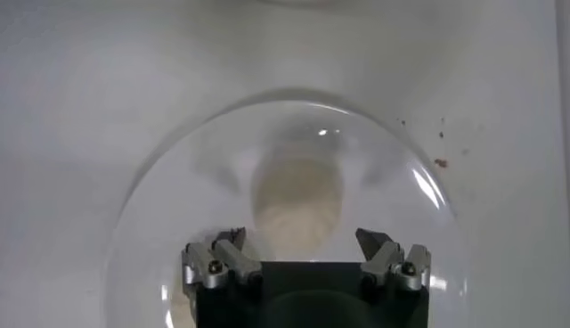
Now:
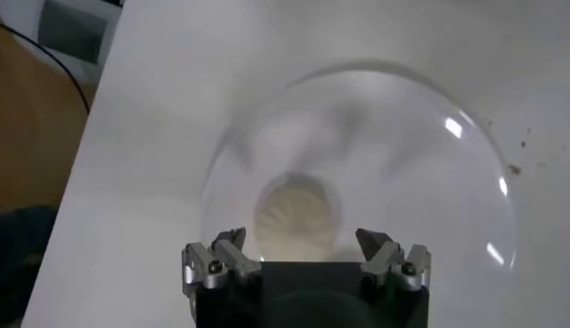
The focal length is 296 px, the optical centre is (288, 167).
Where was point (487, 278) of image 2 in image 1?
[447, 283]
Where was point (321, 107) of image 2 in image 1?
[221, 151]
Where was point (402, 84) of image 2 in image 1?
[298, 107]
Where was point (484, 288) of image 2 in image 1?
[447, 295]
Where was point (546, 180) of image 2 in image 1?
[473, 165]
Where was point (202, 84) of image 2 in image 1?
[87, 157]
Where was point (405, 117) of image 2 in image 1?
[313, 139]
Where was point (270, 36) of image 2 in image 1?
[152, 89]
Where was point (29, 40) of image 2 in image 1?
out of view
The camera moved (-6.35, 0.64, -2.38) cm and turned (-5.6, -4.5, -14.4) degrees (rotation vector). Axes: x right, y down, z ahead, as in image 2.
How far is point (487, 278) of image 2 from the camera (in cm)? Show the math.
In image 1: (447, 283)
Lens distortion: small
With the camera's turn undone = (447, 283) rotated by (5.6, 4.5, 14.4) degrees = (440, 293)
Disparity in x = 440 - 487 = -47 px
Pixels from centre = 440 - 288 = 152 px
Depth = (focal length * move right - pixels from centre * move ahead) / disparity = (296 * (-6.35) - 152 * (-2.38)) / (-47) = (-1879.6 - (-361.76)) / (-47) = -1517.84 / (-47) = 32.3 cm
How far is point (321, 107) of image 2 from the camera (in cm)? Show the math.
In image 1: (221, 151)
Lens distortion: small
With the camera's turn undone = (221, 151) rotated by (5.6, 4.5, 14.4) degrees = (254, 109)
Disparity in x = 254 - 321 = -67 px
Pixels from centre = 254 - 288 = -34 px
Depth = (focal length * move right - pixels from centre * move ahead) / disparity = (296 * (-6.35) - (-34) * (-2.38)) / (-67) = (-1879.6 - 80.92) / (-67) = -1960.52 / (-67) = 29.3 cm
